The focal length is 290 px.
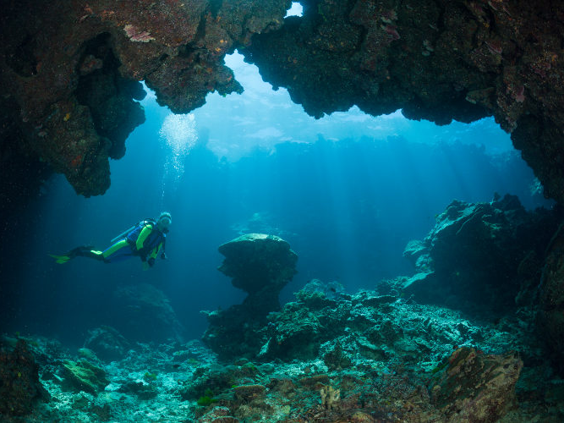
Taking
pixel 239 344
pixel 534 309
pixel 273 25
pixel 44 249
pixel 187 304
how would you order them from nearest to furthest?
pixel 273 25 → pixel 534 309 → pixel 239 344 → pixel 44 249 → pixel 187 304

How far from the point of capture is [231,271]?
13080mm

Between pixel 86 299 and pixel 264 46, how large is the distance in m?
25.3

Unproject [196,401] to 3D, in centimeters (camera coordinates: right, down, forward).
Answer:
(-148, 328, 489)

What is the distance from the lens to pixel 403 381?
4.07 meters

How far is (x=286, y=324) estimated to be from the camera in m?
7.43

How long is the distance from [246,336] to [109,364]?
5.49m

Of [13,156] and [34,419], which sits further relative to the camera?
[13,156]

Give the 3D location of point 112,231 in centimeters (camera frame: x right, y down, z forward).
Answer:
(-1744, 205, 2885)

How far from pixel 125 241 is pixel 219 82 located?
5783mm

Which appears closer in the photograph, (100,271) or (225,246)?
(225,246)

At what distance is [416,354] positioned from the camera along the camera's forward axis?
5.44m

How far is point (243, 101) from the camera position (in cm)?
3825

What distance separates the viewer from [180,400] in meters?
5.22

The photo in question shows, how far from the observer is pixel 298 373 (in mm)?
5001

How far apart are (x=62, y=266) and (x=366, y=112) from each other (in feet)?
78.4

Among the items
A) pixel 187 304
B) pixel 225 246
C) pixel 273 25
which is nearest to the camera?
pixel 273 25

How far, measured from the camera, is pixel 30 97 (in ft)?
15.2

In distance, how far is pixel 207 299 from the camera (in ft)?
107

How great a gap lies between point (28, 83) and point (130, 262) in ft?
84.5

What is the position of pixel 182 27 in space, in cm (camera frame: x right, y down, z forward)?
(-156, -286, 439)

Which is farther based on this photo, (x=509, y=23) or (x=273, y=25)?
(x=273, y=25)

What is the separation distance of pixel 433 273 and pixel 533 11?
36.7 ft
